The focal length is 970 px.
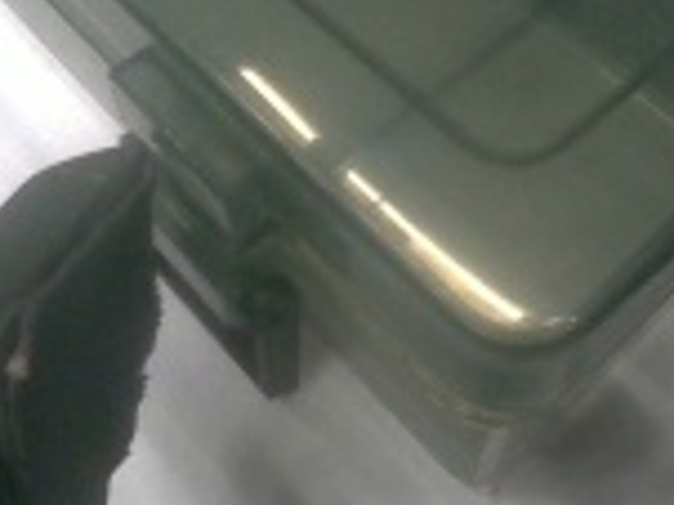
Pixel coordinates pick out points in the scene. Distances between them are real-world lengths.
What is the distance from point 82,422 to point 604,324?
0.143 feet

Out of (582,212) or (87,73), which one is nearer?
(582,212)

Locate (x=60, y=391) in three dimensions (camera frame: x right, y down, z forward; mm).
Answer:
(-20, 10, 73)

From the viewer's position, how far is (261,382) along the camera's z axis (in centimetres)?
11.8

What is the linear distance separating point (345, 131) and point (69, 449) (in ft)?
0.120

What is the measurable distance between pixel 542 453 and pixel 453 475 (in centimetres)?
1.1

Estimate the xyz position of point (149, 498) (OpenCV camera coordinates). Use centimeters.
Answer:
(-2.2, 2.9, 12.0)

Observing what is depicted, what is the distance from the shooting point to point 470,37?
0.465 feet

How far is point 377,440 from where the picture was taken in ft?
0.400

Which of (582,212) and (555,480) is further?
(555,480)

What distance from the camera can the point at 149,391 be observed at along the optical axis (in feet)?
0.416

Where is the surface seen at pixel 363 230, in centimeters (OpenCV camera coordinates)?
(0.2, -0.2, 8.6)

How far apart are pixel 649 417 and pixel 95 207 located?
2.94 inches

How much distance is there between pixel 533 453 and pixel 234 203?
51mm

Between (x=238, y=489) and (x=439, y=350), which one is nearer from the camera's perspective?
(x=439, y=350)

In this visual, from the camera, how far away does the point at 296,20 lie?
98mm

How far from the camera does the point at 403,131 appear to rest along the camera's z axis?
0.090 metres

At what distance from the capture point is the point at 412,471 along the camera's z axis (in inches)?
4.73

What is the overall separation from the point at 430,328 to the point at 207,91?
0.107 feet

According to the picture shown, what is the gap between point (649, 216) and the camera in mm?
86

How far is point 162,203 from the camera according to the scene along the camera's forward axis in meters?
0.094
